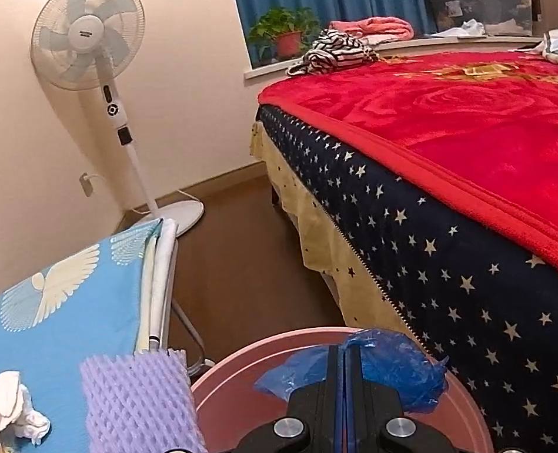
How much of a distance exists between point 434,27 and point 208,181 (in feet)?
6.09

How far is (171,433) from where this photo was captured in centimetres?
18.6

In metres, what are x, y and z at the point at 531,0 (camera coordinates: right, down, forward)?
(1.458, -1.513, 1.525)

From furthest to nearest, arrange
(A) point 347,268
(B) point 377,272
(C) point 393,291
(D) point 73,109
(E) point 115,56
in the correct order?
(D) point 73,109
(E) point 115,56
(A) point 347,268
(B) point 377,272
(C) point 393,291

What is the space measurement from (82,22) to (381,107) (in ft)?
3.77

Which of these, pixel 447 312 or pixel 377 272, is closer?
pixel 447 312

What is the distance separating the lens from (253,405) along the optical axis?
1.003 feet

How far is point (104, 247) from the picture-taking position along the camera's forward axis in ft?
1.95

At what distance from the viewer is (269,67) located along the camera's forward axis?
5.084 feet

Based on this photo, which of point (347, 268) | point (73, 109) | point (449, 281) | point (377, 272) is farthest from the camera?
point (73, 109)

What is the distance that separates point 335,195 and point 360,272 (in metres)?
0.09

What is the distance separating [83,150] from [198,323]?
959mm

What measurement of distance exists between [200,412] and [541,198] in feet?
0.99

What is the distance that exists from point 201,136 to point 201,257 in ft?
2.05

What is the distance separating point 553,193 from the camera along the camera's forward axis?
0.522 feet

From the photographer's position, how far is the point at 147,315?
381 millimetres

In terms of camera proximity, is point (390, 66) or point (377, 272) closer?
point (377, 272)

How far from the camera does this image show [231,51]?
1.48m

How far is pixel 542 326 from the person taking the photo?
126mm

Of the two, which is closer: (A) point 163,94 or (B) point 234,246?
(B) point 234,246

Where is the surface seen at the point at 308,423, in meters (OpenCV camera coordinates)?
(0.006, 0.048, 0.079)

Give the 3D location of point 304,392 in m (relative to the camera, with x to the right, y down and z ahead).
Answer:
(0.006, 0.046, 0.092)

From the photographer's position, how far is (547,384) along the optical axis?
12.2 cm
